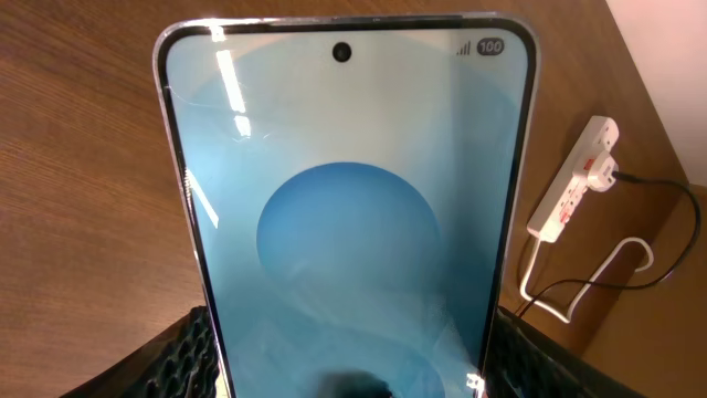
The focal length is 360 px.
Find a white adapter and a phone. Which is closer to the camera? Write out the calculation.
White adapter: pixel (588, 167), depth ~ 50.5 cm
Phone: pixel (347, 119), depth ~ 7.5 cm
Depths: 7.5 < 50.5
Closer to the camera: phone
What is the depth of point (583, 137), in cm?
54.0
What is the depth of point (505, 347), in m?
0.083
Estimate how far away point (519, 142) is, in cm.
7.4
